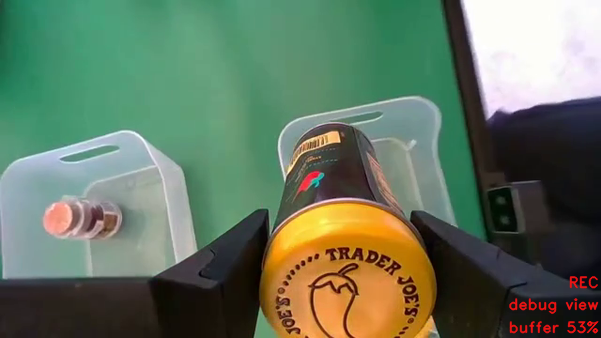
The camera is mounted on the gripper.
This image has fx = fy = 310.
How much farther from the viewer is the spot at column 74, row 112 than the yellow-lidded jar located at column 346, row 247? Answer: The spot at column 74, row 112 is 30.7 centimeters farther back.
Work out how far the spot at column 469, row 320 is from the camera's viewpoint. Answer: That's 6.9 centimeters.
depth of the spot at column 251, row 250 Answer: It's 7.9 centimeters away.
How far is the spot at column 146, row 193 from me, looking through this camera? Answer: It's roughly 34.6 centimeters from the lens.
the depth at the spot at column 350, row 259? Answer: It's 7.2 centimeters away.
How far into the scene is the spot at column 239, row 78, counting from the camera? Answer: Somewhere near 37.1 centimeters.
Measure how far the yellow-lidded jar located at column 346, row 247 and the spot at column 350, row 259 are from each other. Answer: Straight line: 0.4 centimeters.
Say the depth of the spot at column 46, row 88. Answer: Roughly 38.8 centimeters from the viewpoint.
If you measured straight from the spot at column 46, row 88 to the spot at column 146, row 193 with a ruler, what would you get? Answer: 20.7 centimeters or so.
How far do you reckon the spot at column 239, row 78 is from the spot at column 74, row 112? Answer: Straight line: 21.4 centimeters.
